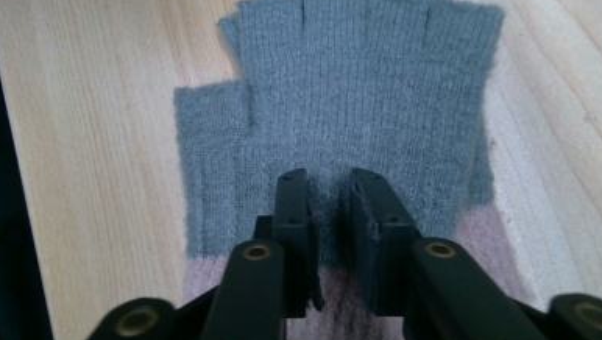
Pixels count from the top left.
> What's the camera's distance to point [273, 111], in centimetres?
about 10.9 cm
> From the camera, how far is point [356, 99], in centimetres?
about 11.0 cm
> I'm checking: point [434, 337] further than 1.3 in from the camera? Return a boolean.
true
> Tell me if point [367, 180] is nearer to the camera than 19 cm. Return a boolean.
true
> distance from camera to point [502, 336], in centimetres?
about 4.7 cm
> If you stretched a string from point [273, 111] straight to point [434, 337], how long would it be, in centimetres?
about 7.7 cm
